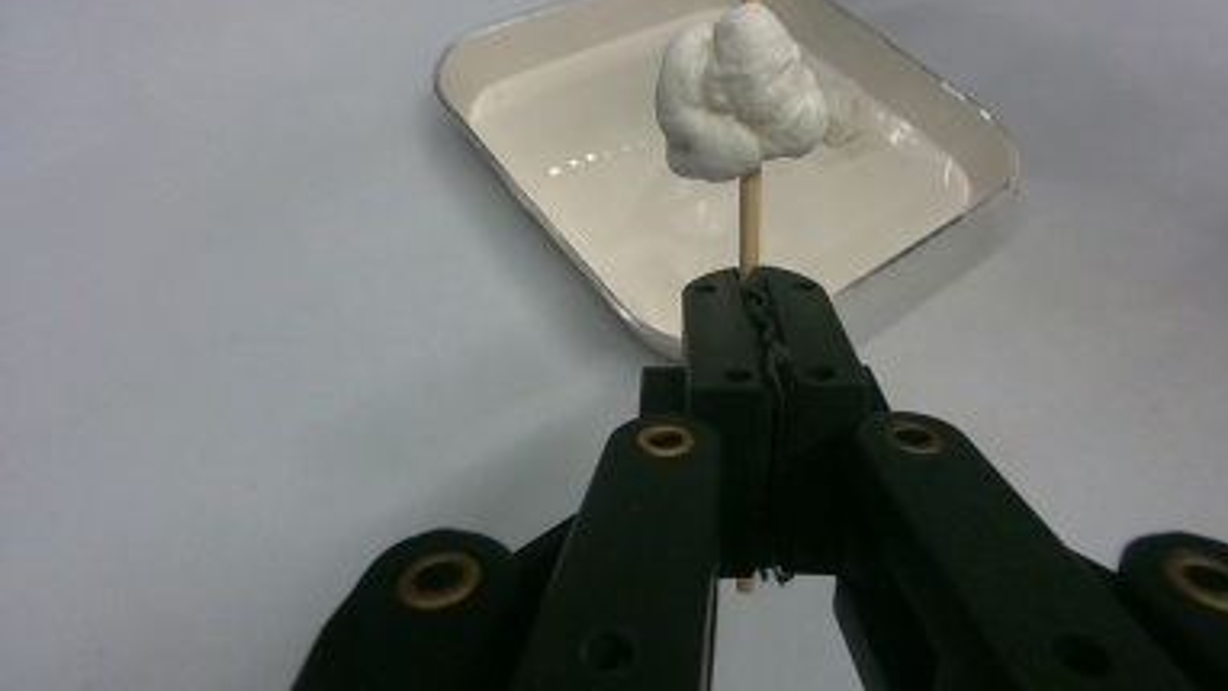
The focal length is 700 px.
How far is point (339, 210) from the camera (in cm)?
20.8
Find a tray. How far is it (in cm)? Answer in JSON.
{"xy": [548, 78], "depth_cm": 25.0}
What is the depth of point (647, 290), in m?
0.20
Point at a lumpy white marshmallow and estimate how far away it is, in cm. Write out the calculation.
Location: (740, 98)
Endpoints: (713, 24), (758, 165)
Size in the image = sqrt((758 - 713)**2 + (165 - 24)**2) = 148 px
Physical size ~ 2.5 cm
Depth = focal length * physical size / size in the image = 700 * 2.5 / 148 = 11.8 cm
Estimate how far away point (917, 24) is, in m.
0.30
